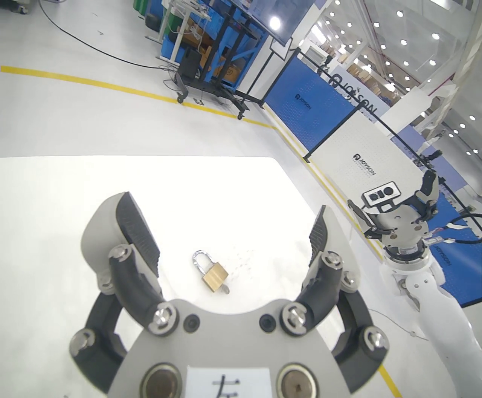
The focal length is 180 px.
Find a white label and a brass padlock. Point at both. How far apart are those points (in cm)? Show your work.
White label: at (205, 381), depth ≈ 4.7 cm
Brass padlock: at (216, 274), depth ≈ 32.8 cm
Offset in the image plane ≈ 9.0 cm
Depth offset = 32.8 - 4.7 = 28.1 cm
Straight-line distance = √(offset in the image plane² + depth offset²) = √(9.0² + 28.1²) = 29.5 cm
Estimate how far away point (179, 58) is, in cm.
243.3
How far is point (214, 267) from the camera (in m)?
0.332
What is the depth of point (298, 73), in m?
2.762
